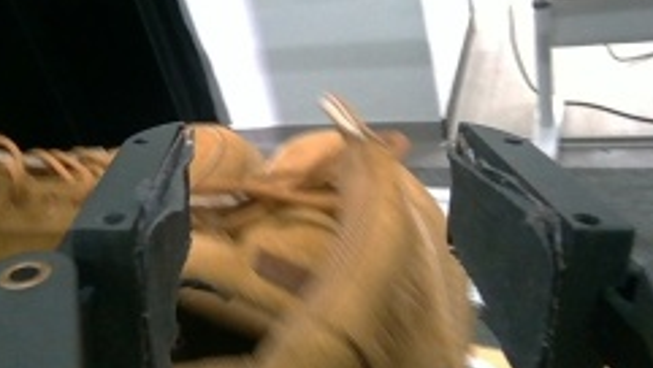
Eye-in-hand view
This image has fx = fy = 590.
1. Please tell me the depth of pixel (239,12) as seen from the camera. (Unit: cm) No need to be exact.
172 centimeters
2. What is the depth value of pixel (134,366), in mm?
77 millimeters
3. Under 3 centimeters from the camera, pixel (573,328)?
No
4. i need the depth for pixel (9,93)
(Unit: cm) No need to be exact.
130 centimeters
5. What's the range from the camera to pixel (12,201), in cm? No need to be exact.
24 centimeters
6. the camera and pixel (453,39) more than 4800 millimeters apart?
No
